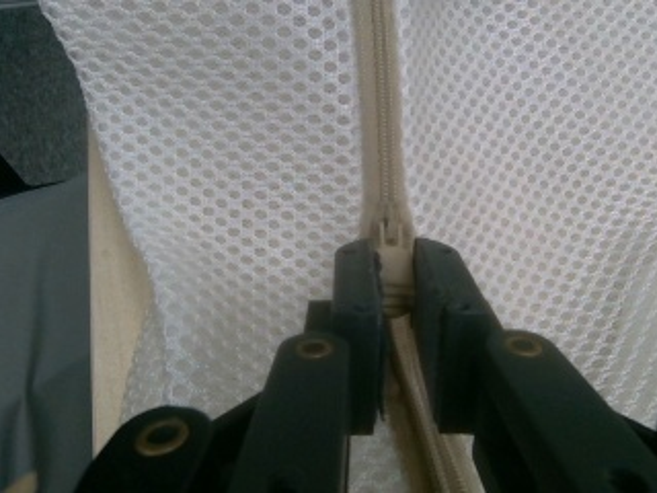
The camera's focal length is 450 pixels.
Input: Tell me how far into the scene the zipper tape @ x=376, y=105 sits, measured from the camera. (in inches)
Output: Around 4.1 inches.
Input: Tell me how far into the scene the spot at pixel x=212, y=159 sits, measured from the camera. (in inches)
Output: Around 4.0 inches.
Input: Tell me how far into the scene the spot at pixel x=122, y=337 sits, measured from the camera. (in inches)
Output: Around 5.0 inches.
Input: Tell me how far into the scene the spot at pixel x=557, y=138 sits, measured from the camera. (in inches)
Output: Around 5.3 inches.
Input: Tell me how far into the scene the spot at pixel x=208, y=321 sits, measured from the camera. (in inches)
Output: Around 3.9 inches.
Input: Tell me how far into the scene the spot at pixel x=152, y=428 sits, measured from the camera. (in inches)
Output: Around 2.3 inches.
